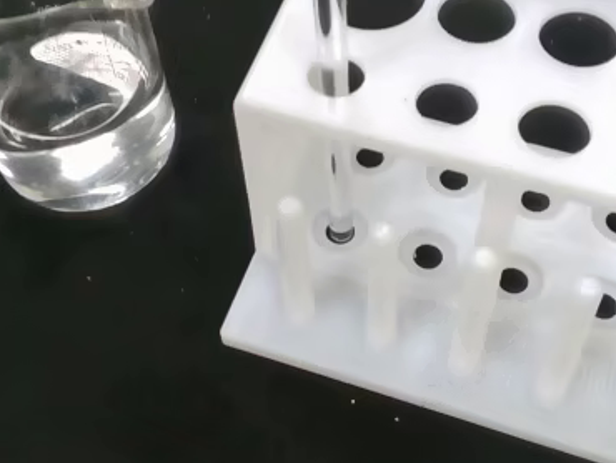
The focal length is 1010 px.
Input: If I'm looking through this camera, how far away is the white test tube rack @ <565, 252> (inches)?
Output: 13.1in.
